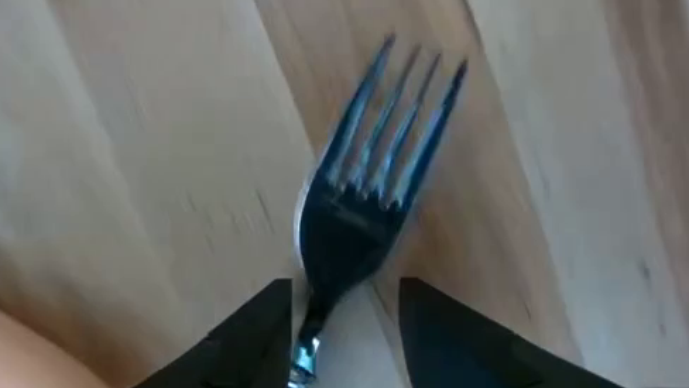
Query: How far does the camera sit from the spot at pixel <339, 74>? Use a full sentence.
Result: The range from the camera to the spot at pixel <339, 74> is 10.6 cm.
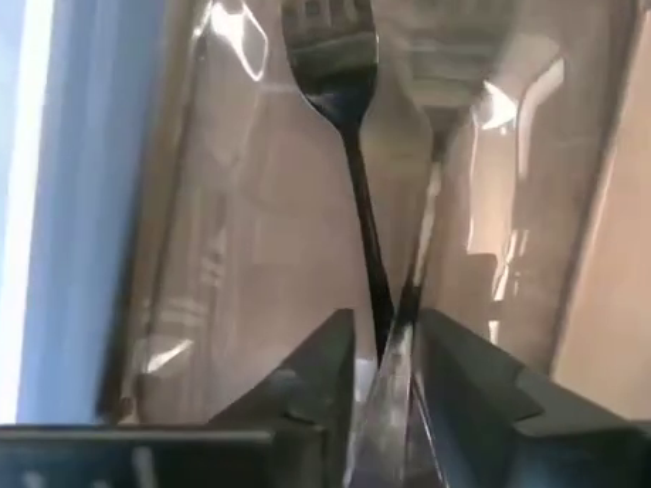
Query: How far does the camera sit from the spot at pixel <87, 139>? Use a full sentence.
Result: The range from the camera to the spot at pixel <87, 139> is 11.9 cm.
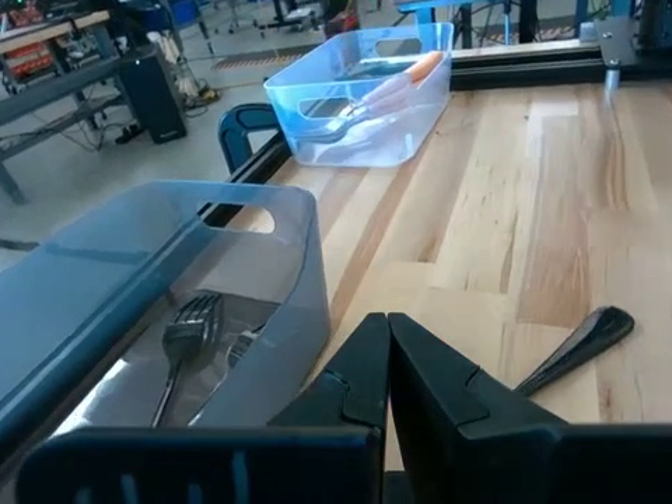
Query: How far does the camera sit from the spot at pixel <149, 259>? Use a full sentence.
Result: The range from the camera to the spot at pixel <149, 259> is 30.7 cm.
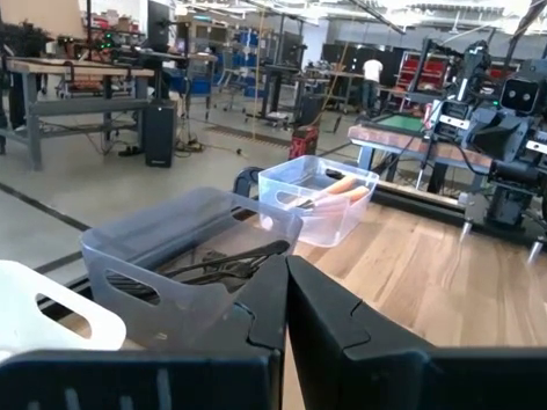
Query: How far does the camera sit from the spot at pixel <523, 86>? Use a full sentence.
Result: The range from the camera to the spot at pixel <523, 86> is 51.7 cm.
